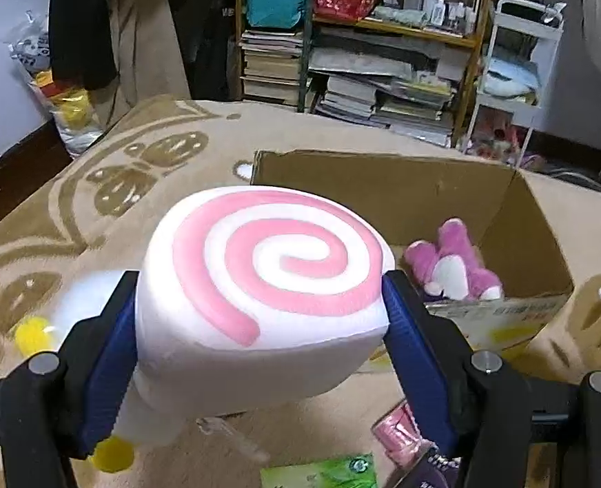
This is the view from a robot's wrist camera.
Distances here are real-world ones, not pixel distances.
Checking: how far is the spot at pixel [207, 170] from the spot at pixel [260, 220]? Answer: 41.4 cm
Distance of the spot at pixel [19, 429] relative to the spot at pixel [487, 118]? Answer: 146.0 cm
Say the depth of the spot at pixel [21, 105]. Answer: 104.1 cm
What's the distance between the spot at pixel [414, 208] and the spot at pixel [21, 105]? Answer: 121.2 cm
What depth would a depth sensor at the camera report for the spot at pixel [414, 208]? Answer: 38.8 cm
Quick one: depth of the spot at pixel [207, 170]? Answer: 50.1 cm
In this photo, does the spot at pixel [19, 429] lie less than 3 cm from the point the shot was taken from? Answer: no
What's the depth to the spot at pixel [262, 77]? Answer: 114.3 cm
